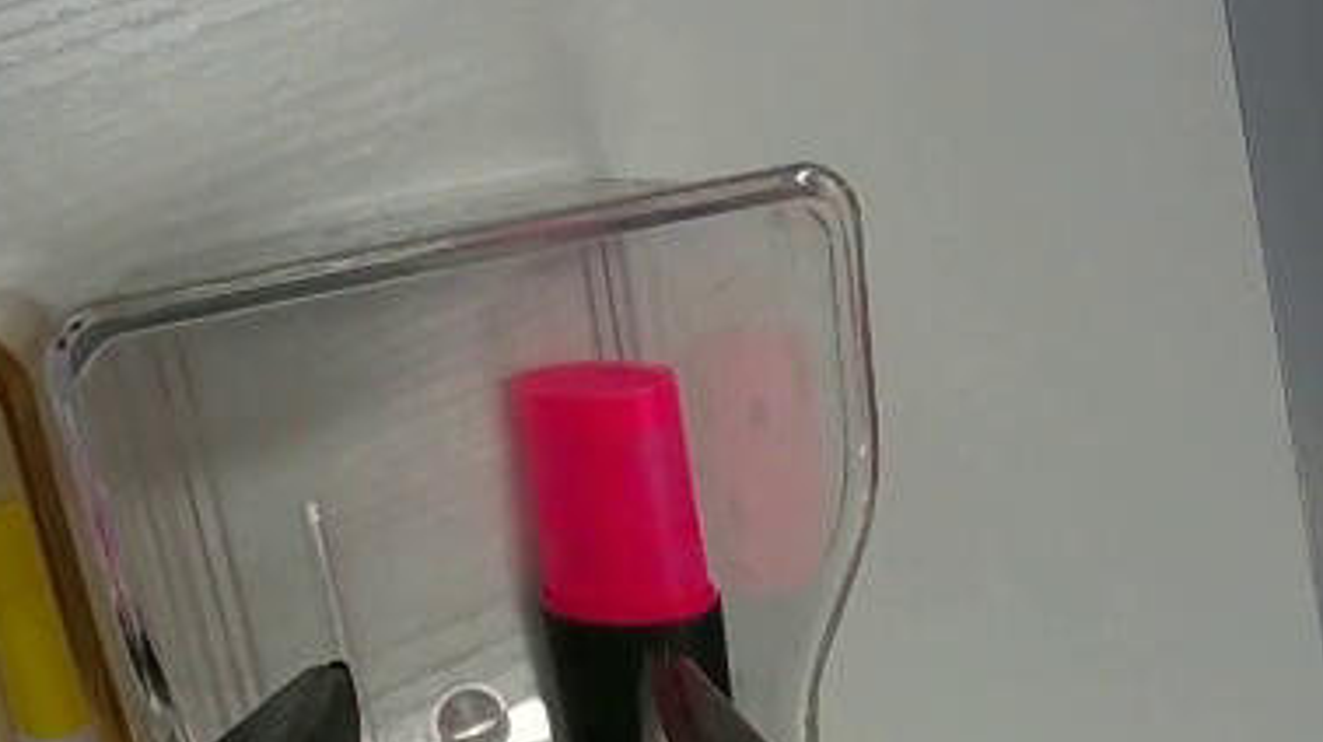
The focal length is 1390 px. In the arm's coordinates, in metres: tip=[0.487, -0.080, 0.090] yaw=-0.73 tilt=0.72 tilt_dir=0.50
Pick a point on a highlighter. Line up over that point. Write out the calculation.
Highlighter: pixel (628, 596)
Where the gripper would land: (401, 566)
Error right in the image ≈ 0.027 m
Error up in the image ≈ -0.002 m
Image right, in the arm's axes = (cos(yaw), sin(yaw)) = (cos(-0.73), sin(-0.73)) = (0.745, -0.667)
Image up, in the arm's axes = (-sin(yaw), cos(yaw)) = (0.667, 0.745)
Move = error right × image right + error up × image up = 0.027 × (0.745, -0.667) + (-0.002) × (0.667, 0.745) = (0.019, -0.019) m
New position = tip + move = (0.487, -0.080) + (0.019, -0.019) = (0.506, -0.099) m
Distance to move = √(0.019² + (-0.019)²) = 0.027 m
Lined up before moving (within 0.02 m)? 0.027 ≥ 0.02, so no
